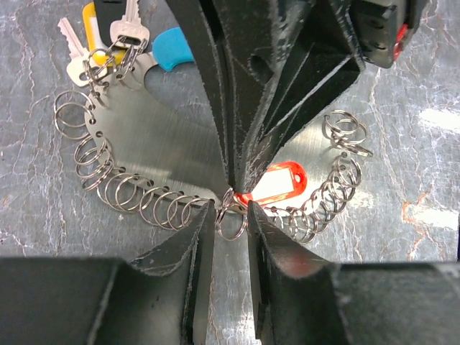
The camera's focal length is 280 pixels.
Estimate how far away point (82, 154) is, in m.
0.17
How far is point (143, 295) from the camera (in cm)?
4.7
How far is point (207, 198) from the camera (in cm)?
17.6
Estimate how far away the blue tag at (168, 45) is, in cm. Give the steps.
Actual size ~ 2.4 cm
Opposite edges: (163, 32), (177, 65)
Size in pixels = sqrt((177 - 163)**2 + (65 - 32)**2) = 36 px
Depth = focal length * actual size / size in pixels = 280 * 2.4 / 36 = 18.7 cm
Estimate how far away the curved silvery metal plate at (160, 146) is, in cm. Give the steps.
Actual size ~ 10.3 cm
Opposite edges: (105, 78), (205, 197)
Size in pixels = sqrt((205 - 105)**2 + (197 - 78)**2) = 155 px
Depth = focal length * actual size / size in pixels = 280 * 10.3 / 155 = 18.6 cm
